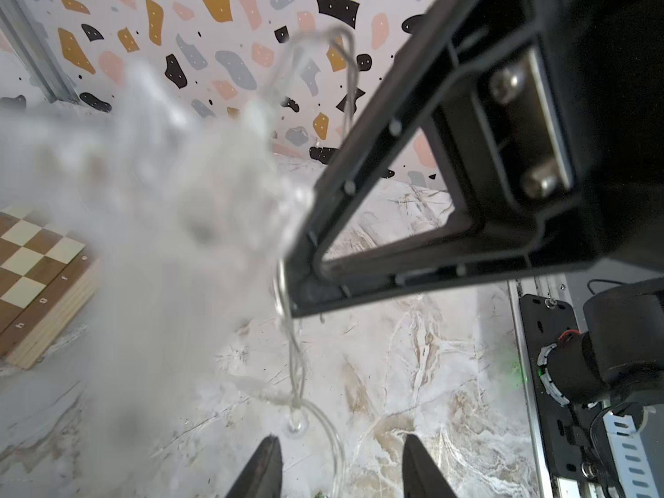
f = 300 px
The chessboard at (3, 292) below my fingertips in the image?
No.
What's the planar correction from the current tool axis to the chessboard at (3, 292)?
322mm left, 50mm down.
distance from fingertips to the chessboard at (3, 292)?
376mm.
